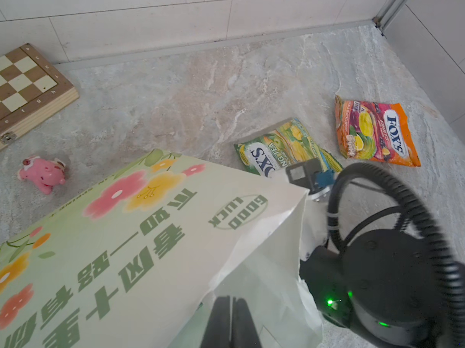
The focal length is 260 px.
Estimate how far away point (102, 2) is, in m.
0.437
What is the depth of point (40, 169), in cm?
35.8
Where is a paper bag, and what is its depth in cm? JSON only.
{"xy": [110, 255], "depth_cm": 15.4}
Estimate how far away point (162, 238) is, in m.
0.144
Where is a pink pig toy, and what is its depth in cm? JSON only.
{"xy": [42, 172], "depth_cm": 35.7}
